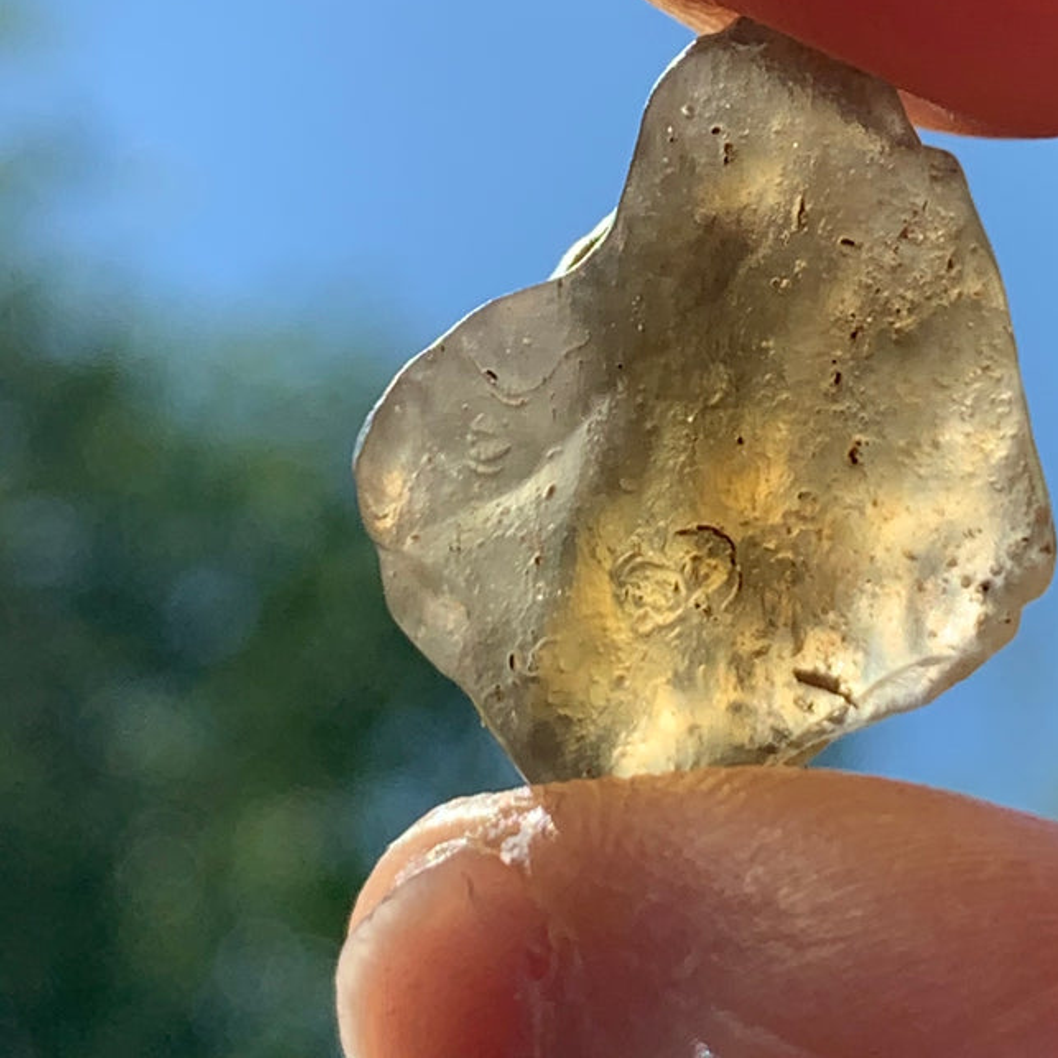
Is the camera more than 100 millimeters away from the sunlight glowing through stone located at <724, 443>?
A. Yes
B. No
B
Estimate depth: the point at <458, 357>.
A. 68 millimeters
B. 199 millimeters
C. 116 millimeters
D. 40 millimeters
A
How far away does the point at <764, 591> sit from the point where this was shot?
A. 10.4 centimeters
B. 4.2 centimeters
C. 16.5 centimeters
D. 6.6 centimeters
D
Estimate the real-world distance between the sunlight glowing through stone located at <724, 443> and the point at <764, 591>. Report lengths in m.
0.005 meters.
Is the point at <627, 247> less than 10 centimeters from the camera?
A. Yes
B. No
A
